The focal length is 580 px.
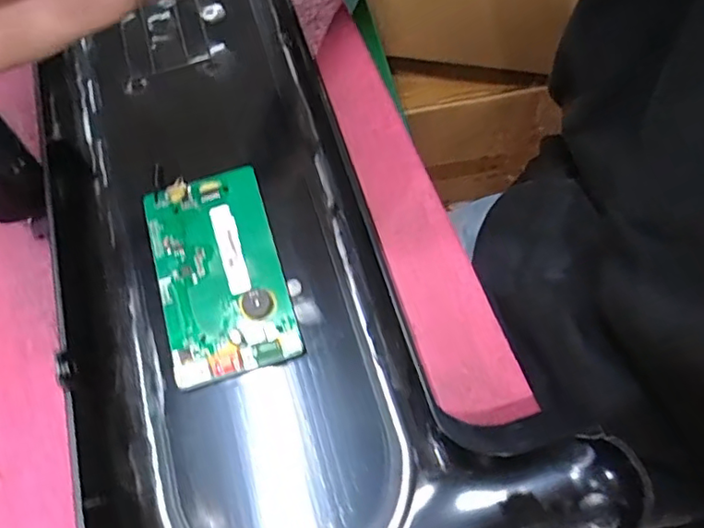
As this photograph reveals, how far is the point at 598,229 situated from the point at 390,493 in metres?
0.265

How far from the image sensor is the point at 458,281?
0.291 m

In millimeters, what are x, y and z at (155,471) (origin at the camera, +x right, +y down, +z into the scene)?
(-88, 93, 260)

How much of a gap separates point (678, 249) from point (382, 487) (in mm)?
222

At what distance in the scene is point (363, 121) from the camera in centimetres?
33.3

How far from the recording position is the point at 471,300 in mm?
287

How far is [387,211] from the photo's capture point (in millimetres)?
307

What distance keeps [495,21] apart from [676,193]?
362 mm

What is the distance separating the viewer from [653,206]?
1.171 feet

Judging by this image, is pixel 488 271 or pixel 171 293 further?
pixel 488 271

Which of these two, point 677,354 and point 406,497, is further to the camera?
point 677,354

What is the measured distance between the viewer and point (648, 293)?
0.357 meters

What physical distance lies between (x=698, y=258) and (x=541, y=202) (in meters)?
0.177

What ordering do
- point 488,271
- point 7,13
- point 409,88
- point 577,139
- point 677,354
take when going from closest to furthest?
point 7,13, point 677,354, point 577,139, point 488,271, point 409,88

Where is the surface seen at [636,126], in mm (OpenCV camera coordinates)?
(172, -83, 353)

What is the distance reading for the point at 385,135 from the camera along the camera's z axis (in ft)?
1.079

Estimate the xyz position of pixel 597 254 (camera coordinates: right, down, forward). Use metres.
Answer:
(0.175, -0.007, 0.414)

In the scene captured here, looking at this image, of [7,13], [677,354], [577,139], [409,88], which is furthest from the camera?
[409,88]

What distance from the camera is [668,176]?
338mm

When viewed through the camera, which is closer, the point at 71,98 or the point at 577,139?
the point at 71,98

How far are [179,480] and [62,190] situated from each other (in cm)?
16.5

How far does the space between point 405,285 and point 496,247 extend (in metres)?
0.241

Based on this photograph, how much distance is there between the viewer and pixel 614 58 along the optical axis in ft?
1.124
